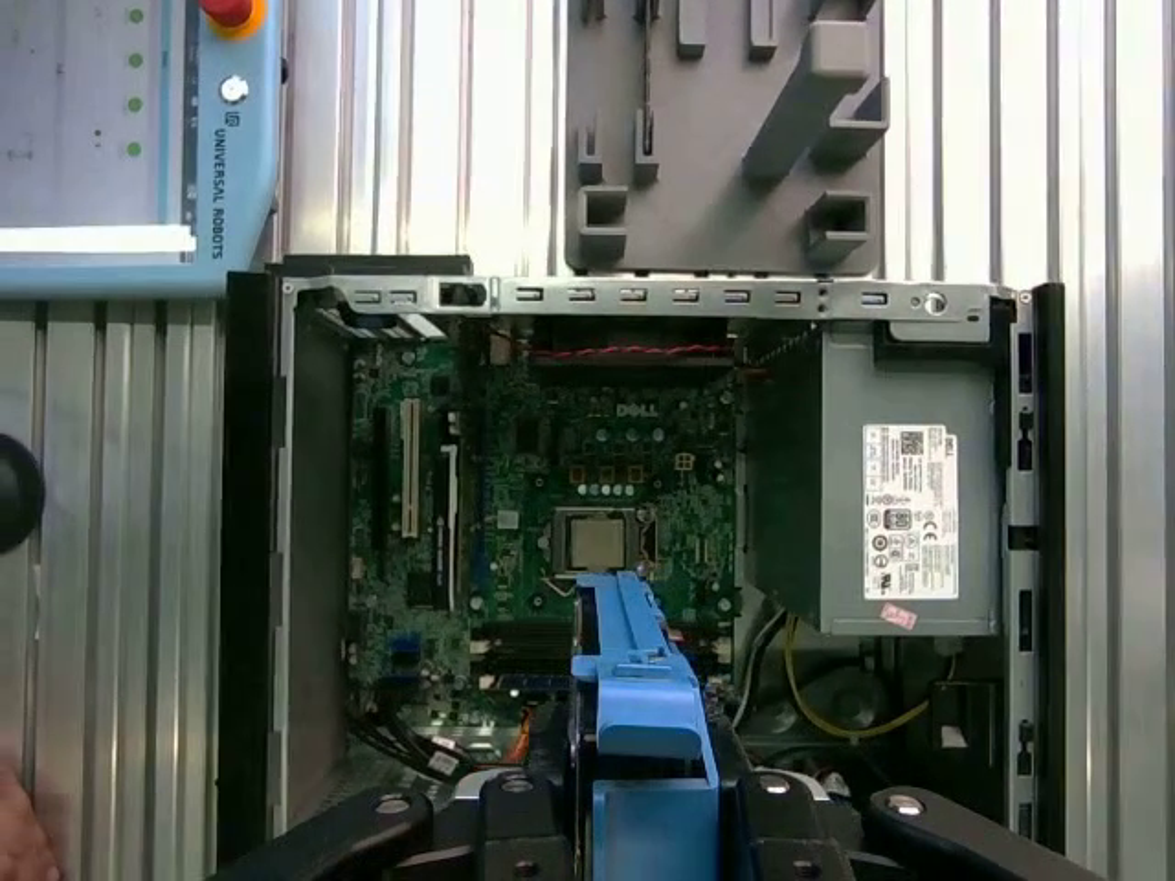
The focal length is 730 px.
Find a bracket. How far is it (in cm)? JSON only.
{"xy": [639, 678], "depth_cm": 14.4}
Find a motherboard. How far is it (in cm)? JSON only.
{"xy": [568, 496], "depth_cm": 45.9}
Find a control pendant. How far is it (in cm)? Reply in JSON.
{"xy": [129, 131], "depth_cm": 44.5}
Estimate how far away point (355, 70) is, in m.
0.481
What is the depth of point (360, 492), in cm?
45.9
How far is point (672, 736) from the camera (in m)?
0.125
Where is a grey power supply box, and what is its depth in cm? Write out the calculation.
Pixel: (909, 496)
Endpoints: (875, 333), (875, 634)
Apparent size = 634 - 333 = 301 px
Real size ≈ 13.3 cm
Depth = focal length * real size / apparent size = 730 * 13.3 / 301 = 32.3 cm
